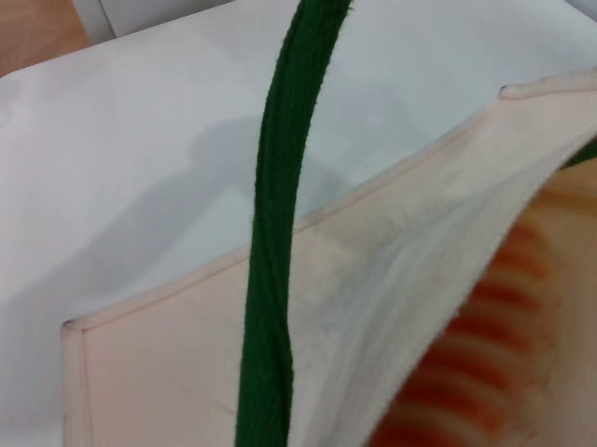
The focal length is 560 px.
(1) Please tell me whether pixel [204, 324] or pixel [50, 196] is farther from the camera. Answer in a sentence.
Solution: Pixel [50, 196] lies farther out.
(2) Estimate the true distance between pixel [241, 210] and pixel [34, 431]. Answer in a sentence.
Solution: My estimate is 16.1 centimetres.
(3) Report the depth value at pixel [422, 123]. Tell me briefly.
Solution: Around 38.1 centimetres.
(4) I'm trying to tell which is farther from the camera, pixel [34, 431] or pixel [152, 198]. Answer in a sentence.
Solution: Pixel [152, 198] is the more distant one.
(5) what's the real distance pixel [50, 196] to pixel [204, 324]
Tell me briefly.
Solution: Just about 17.2 centimetres.
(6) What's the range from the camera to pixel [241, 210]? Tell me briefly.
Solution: Roughly 35.3 centimetres.
